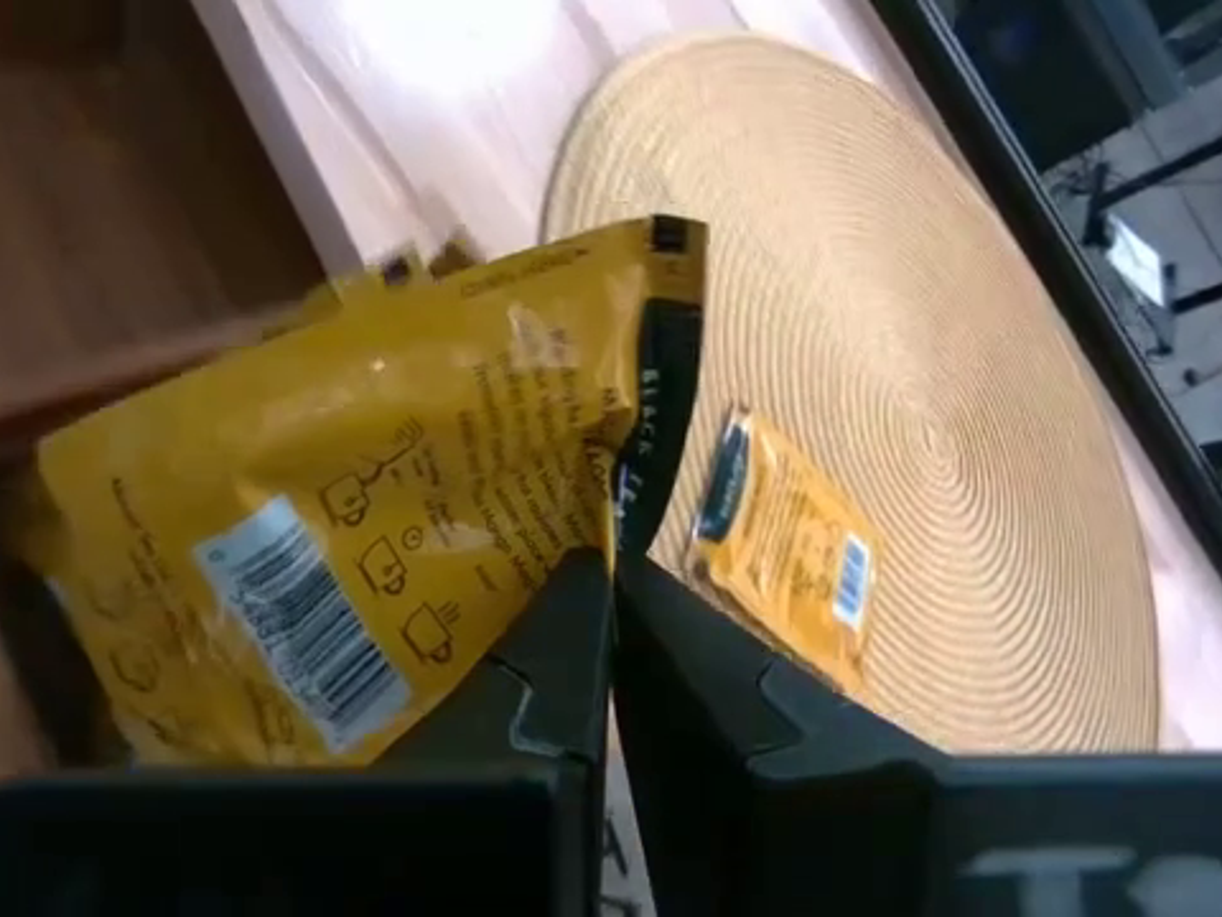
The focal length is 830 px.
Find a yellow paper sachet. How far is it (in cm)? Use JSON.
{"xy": [311, 513], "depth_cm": 10.7}
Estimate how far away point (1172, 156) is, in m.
3.080
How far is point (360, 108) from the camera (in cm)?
21.5
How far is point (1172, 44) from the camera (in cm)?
237.0
